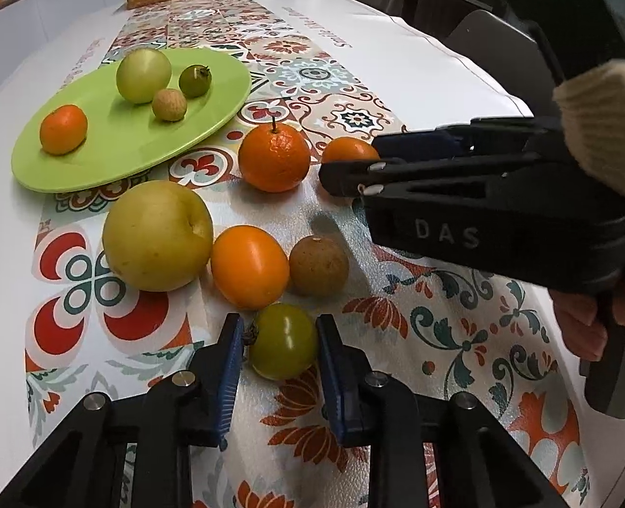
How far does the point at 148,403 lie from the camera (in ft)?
0.205

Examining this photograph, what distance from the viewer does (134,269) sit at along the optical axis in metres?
0.102

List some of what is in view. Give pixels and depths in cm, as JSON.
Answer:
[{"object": "patterned desk", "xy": [399, 47], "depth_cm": 37.4}, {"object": "green plate", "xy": [86, 168], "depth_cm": 15.0}, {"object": "green tomato", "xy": [283, 341], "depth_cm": 10.7}]

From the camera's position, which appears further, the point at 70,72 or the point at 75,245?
the point at 70,72

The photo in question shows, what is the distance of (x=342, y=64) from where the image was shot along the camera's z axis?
0.972ft

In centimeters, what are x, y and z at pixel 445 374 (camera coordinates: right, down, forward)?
(6.6, 5.8, 12.8)

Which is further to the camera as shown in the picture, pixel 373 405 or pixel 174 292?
pixel 174 292

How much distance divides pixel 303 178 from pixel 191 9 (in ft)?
1.948

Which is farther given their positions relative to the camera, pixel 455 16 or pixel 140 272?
pixel 455 16

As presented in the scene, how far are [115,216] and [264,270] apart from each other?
0.065 metres

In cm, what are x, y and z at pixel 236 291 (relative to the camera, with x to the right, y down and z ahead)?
(-3.0, 1.5, 11.6)

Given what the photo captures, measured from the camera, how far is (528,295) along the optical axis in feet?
0.522

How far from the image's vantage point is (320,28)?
378 millimetres

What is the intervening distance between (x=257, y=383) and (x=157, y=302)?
0.061 m

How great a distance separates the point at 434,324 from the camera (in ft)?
0.466

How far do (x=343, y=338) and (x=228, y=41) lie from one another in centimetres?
38.7

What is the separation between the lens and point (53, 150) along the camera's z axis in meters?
0.154

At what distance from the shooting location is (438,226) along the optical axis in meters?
0.073
